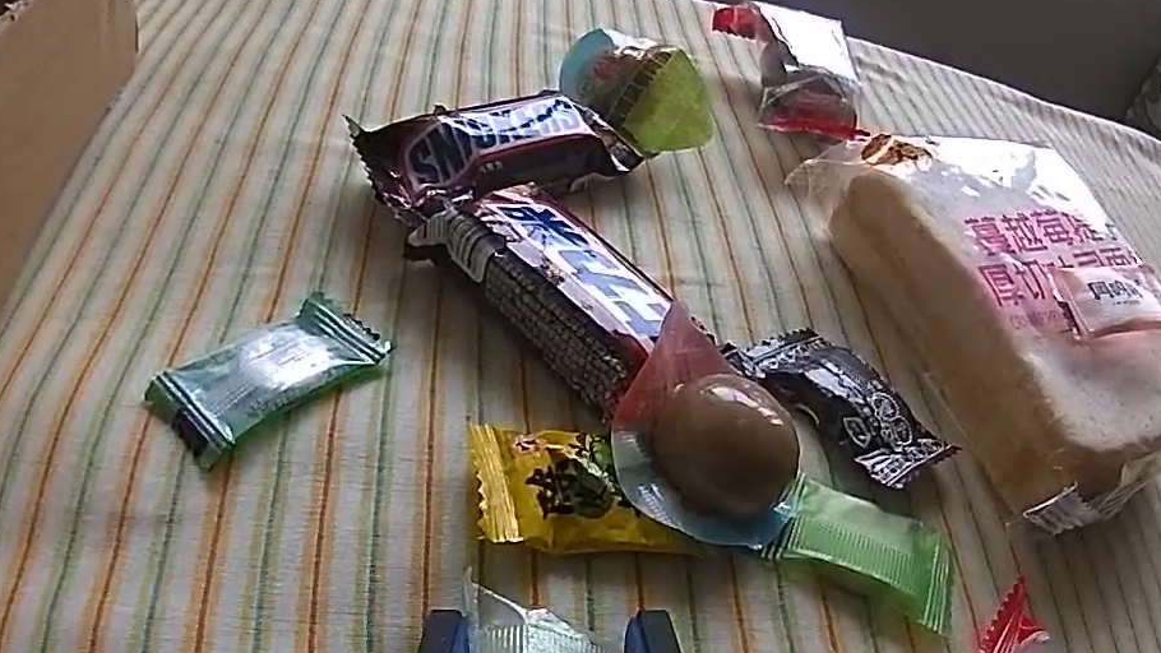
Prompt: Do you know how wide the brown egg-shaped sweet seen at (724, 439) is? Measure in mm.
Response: 28 millimeters.

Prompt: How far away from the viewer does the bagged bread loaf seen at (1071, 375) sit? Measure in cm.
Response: 15.7 centimeters.

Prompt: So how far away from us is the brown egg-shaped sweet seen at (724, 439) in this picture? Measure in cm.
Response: 14.0 centimeters.

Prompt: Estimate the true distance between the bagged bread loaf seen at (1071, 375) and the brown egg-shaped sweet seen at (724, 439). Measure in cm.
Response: 9.5 centimeters.

